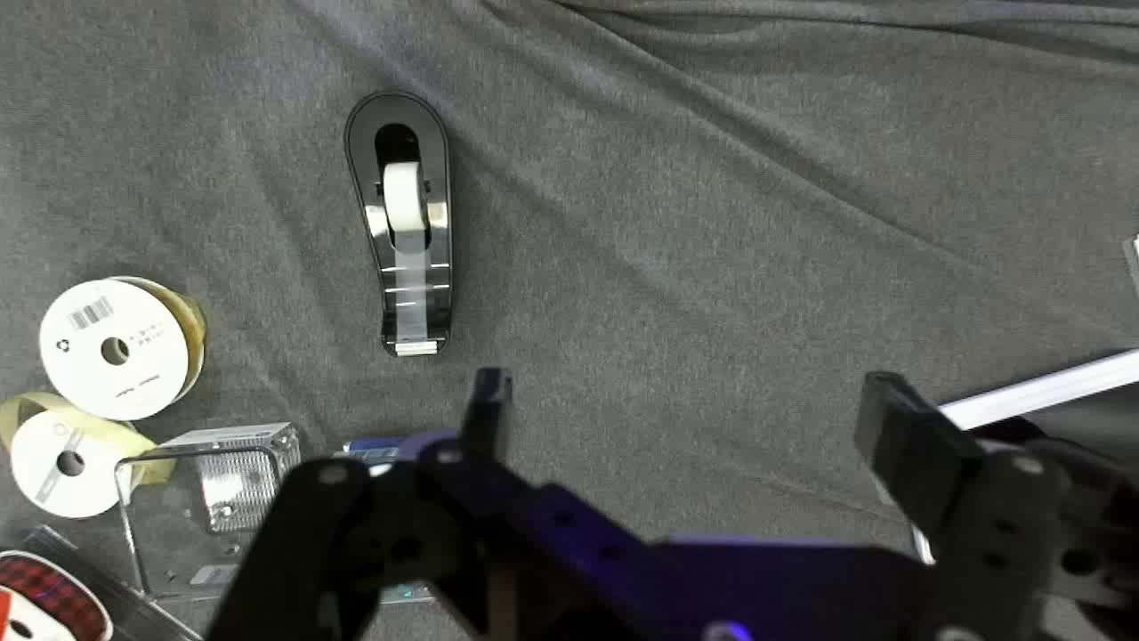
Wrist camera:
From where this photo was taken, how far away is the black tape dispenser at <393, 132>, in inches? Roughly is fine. 16 inches or so.
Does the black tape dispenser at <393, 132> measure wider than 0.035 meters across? Yes.
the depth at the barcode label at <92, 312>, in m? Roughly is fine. The barcode label at <92, 312> sits about 0.42 meters away.
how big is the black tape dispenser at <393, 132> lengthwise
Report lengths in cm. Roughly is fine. Somewhere around 16 centimeters.
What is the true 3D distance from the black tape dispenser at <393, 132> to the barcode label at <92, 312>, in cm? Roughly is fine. About 23 centimeters apart.
